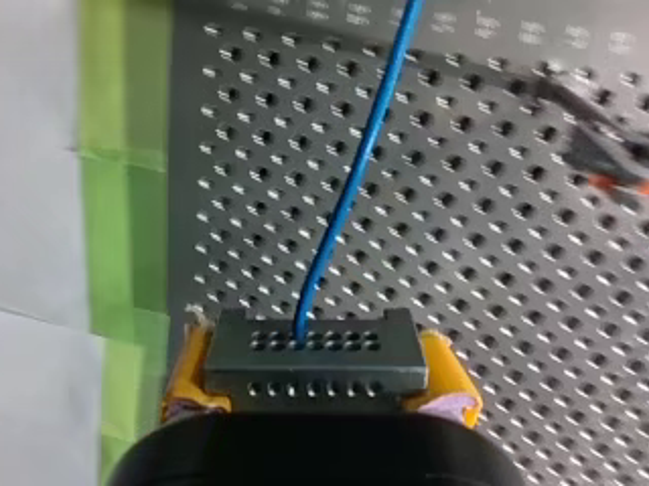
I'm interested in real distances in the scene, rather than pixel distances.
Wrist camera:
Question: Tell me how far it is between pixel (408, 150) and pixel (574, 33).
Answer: ~90 mm

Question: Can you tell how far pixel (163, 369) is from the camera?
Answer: ~392 mm

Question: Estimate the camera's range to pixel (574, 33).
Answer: ~284 mm

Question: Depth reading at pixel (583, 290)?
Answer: ~332 mm

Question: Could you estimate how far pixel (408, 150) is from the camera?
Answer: ~315 mm

